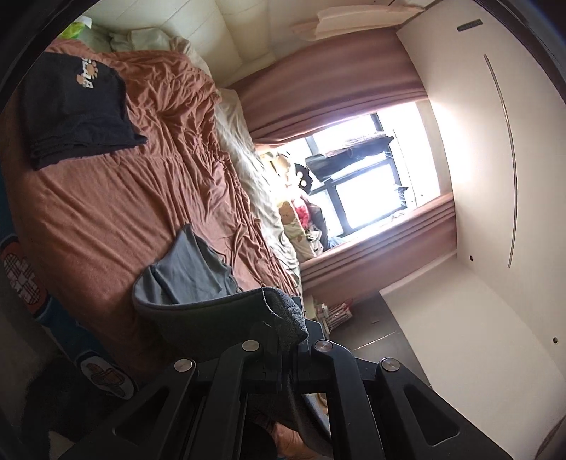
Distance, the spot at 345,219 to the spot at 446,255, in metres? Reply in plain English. Around 1.54 meters, point to point.
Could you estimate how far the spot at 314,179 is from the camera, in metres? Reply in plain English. It's roughly 2.66 meters from the lens.
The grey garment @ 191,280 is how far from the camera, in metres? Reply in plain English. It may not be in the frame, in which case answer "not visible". Its depth is about 0.49 meters.
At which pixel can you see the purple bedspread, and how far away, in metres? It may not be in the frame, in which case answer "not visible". not visible
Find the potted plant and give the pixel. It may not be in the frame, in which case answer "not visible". not visible
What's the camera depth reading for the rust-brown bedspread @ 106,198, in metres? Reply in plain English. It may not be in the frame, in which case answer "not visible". Approximately 0.30 meters.
